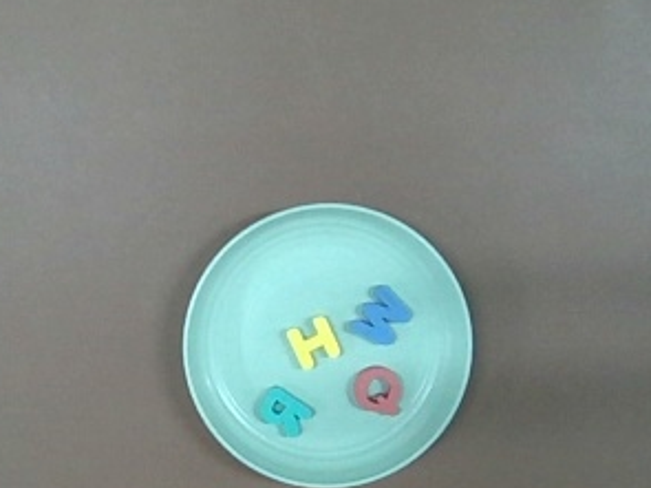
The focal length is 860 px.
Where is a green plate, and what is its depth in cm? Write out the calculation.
Pixel: (310, 261)
Edges: (184, 345), (471, 345)
Apparent span = 471 - 184 = 287 px
Physical span ≈ 19.8 cm
Depth = focal length · physical span / apparent span = 860 · 19.8 / 287 = 59.3 cm
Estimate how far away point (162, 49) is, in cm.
59.6
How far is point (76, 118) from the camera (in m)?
0.60
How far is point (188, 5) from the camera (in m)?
0.59
